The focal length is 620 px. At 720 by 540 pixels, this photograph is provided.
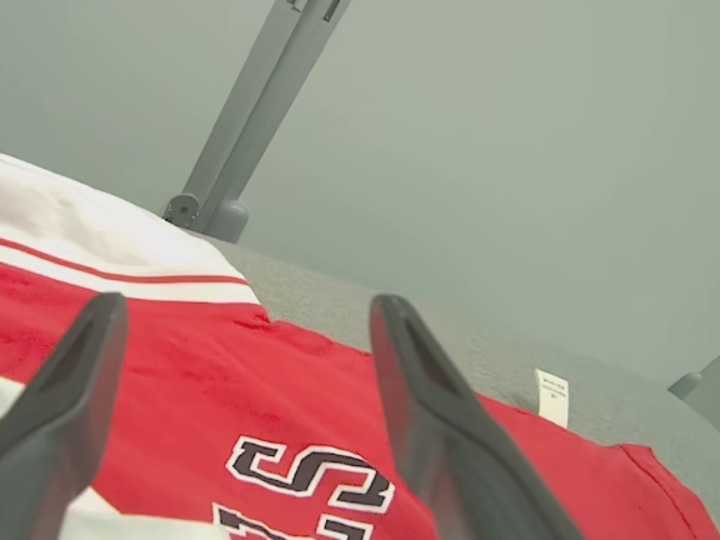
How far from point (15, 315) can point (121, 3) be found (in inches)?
17.13

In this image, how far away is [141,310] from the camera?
248mm

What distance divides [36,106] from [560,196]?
2.205 feet

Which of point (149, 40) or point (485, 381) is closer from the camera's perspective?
point (485, 381)

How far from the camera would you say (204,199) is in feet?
2.279

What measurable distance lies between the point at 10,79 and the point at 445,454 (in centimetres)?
60.1

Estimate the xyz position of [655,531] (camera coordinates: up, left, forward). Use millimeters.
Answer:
(-139, -154, 357)

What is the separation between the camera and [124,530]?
0.465 ft

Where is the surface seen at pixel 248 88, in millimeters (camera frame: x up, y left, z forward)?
(191, 116, 633)

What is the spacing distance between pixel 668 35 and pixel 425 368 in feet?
2.733

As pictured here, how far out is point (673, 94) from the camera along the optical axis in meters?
0.849

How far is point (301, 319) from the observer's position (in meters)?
0.343

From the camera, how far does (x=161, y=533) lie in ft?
0.474

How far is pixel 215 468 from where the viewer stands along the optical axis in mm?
211

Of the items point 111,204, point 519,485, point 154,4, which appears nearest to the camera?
point 519,485

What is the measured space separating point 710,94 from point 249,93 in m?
0.601

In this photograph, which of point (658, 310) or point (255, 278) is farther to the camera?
point (658, 310)

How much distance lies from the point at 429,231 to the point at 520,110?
0.182 metres

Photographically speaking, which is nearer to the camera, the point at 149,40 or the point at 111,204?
the point at 111,204

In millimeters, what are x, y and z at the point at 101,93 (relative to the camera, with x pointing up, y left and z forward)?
(178, 254, 573)

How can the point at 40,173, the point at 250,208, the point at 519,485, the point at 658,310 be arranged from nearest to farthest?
the point at 519,485
the point at 40,173
the point at 250,208
the point at 658,310

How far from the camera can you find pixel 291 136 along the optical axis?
69.5 centimetres

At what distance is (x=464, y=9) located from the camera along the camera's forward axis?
0.678m
